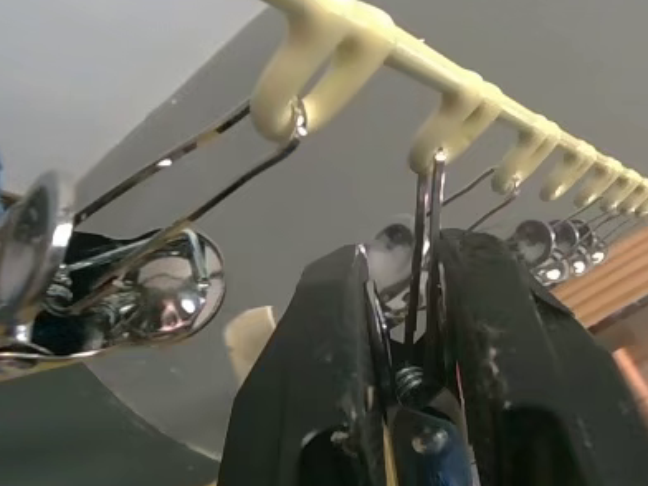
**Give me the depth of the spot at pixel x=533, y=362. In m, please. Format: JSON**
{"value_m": 0.066}

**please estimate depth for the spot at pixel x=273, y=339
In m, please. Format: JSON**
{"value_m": 0.078}

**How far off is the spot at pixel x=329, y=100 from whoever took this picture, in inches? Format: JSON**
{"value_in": 3.9}

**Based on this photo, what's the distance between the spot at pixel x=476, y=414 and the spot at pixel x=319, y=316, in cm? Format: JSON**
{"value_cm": 2.3}

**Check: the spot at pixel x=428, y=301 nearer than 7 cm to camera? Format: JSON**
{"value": false}

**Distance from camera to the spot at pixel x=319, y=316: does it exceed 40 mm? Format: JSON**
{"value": true}

